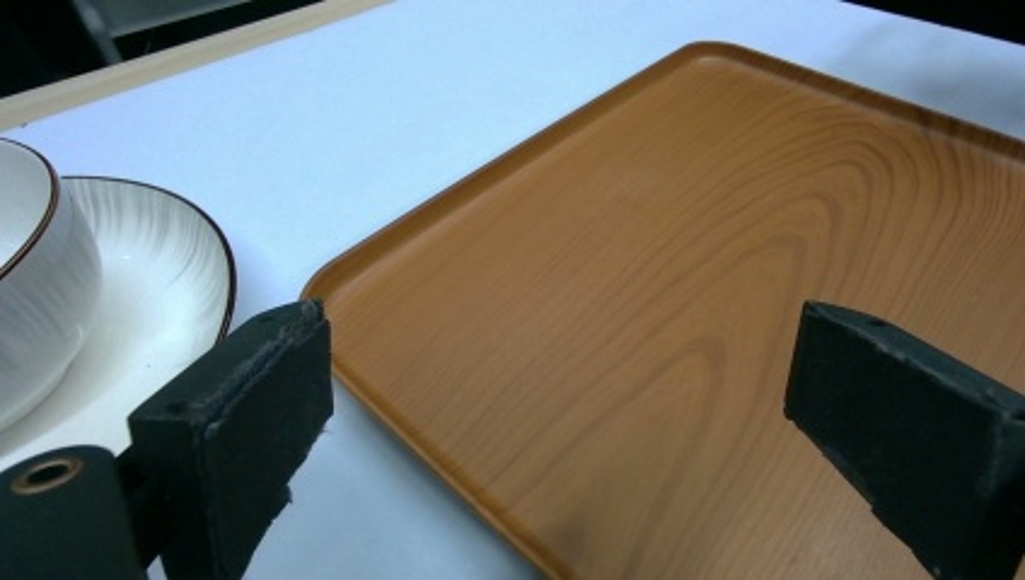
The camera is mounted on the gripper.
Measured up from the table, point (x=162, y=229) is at 0.022 m.
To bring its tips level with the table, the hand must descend 0.088 m.
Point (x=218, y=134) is 0.000 m above the table.
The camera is 0.177 m above the table.
